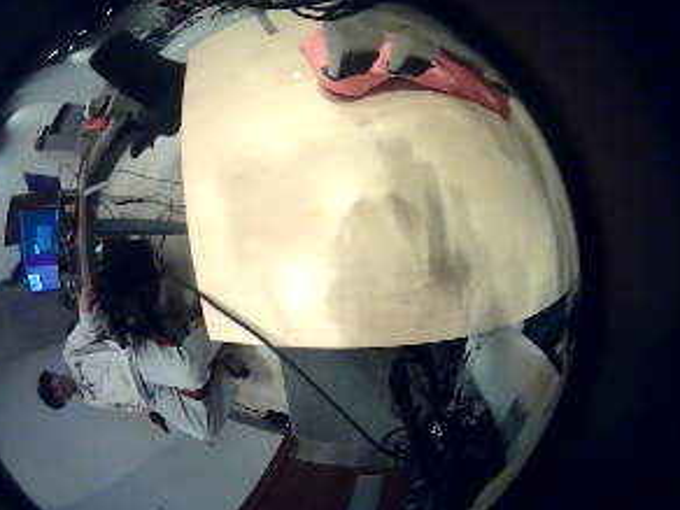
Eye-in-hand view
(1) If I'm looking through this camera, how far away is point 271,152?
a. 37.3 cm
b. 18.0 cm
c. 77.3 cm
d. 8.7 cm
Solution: b. 18.0 cm
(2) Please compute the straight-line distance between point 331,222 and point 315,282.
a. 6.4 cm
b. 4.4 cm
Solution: a. 6.4 cm
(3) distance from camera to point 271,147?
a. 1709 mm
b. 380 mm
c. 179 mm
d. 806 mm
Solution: c. 179 mm
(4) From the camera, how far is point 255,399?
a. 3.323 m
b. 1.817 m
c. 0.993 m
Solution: c. 0.993 m
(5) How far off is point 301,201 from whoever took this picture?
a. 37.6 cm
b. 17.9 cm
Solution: b. 17.9 cm
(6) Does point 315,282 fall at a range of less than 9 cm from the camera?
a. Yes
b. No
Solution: b. No
